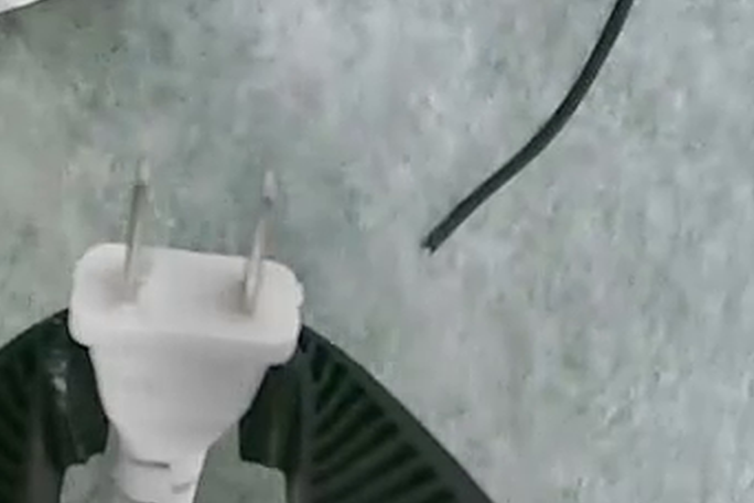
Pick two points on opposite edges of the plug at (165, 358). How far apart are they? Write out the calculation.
True size ≈ 2.0 cm
Edge pixels: (90, 353), (275, 366)
Size in pixels = √((275 - 90)² + (366 - 353)²) = 185 px
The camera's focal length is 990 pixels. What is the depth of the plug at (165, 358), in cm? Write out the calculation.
Depth = focal length · true size / size in pixels = 990 · 2.0 / 185 = 10.7 cm
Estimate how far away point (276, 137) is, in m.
0.23
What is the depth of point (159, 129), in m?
0.22
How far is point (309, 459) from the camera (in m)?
0.10
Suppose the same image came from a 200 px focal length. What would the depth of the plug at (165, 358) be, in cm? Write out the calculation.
Depth = focal length · true size / size in pixels = 200 · 2.0 / 185 = 2.2 cm
